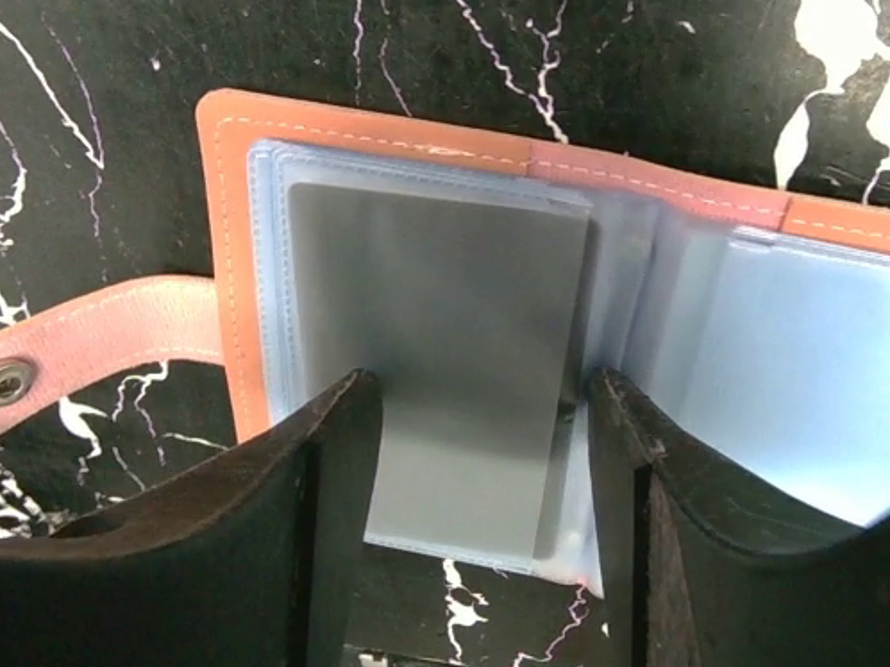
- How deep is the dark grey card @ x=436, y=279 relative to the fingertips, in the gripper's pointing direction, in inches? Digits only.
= 0.4
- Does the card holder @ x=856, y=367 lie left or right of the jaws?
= right
